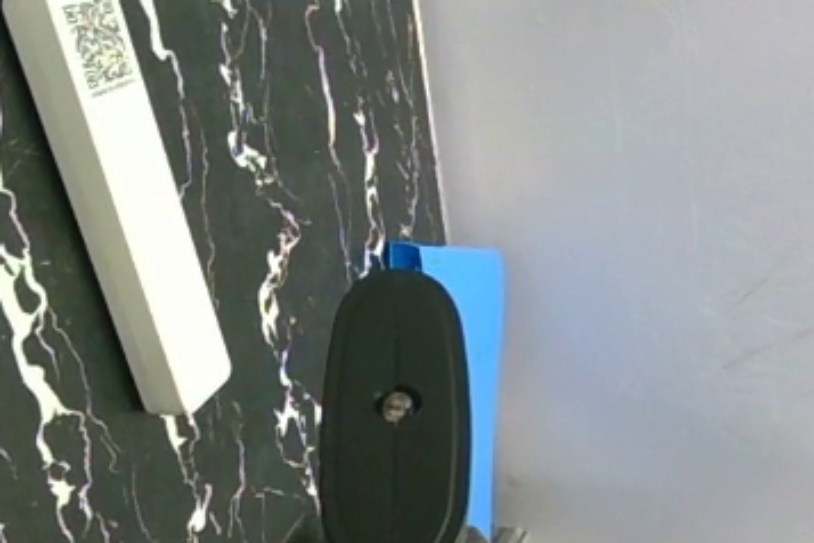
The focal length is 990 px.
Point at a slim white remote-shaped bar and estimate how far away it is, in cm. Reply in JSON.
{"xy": [64, 14], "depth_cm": 30.0}
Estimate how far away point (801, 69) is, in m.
0.620
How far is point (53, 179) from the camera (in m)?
0.325
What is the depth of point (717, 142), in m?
0.655
